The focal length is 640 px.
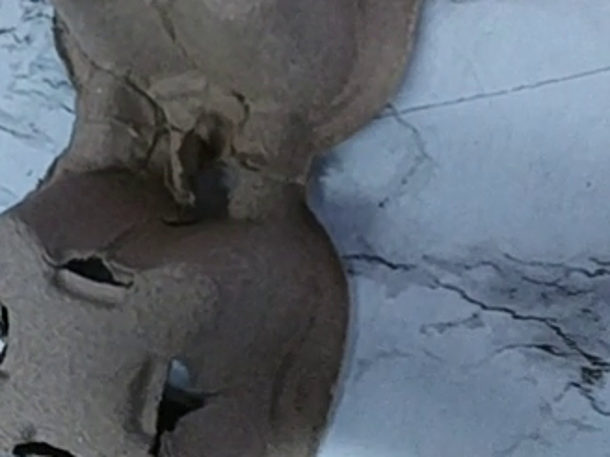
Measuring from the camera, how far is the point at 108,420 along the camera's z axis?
4.92 inches

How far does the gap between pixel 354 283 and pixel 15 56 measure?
0.126 meters

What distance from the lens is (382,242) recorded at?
161 millimetres

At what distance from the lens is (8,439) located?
0.131 meters

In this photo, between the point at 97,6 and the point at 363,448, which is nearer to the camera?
the point at 97,6

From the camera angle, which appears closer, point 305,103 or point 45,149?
point 305,103

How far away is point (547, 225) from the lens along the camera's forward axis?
0.153m

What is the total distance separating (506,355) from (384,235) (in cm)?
4.4

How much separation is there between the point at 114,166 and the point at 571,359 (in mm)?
126

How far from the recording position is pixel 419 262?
159mm

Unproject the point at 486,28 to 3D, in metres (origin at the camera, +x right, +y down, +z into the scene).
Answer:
(0.048, -0.051, 0.157)

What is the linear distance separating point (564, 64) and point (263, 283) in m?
0.094

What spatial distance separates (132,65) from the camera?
15.4 centimetres

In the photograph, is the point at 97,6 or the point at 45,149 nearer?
the point at 97,6

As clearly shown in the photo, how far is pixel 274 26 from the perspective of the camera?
123 millimetres

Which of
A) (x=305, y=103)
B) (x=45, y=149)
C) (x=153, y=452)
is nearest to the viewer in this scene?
(x=153, y=452)

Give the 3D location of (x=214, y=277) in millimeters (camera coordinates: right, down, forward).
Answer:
(-18, 10, 125)

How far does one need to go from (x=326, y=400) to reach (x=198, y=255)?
0.182 ft

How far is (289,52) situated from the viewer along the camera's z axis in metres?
0.131

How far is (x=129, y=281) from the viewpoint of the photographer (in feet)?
0.410

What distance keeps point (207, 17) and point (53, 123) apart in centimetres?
8.2

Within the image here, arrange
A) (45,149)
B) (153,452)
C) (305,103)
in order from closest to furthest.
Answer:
1. (153,452)
2. (305,103)
3. (45,149)

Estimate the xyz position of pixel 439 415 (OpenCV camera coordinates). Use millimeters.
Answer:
(35, 47, 156)
